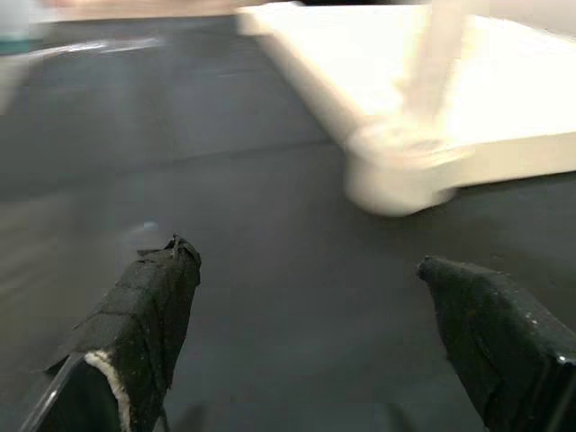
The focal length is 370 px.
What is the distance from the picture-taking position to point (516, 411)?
0.067 m

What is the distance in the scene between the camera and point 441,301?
0.094m

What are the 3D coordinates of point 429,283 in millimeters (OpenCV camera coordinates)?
(38, 20, 101)

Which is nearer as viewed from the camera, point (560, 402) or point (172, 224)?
point (560, 402)

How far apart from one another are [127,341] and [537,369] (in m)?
0.069

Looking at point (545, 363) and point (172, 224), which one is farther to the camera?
point (172, 224)

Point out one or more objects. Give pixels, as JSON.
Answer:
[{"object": "corner socket", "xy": [397, 171]}]

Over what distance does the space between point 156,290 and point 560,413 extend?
74mm

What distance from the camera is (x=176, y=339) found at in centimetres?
8.5

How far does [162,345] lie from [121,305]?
1.4 centimetres

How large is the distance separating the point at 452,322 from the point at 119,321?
0.073 m

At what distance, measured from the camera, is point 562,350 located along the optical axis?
6.0cm

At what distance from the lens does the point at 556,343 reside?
0.202 feet

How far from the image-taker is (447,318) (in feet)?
0.297

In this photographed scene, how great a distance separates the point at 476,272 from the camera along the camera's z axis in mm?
83

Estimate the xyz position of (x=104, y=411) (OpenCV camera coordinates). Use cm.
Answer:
(-3.1, 3.3, 6.0)

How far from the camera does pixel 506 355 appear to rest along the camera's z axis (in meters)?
0.069
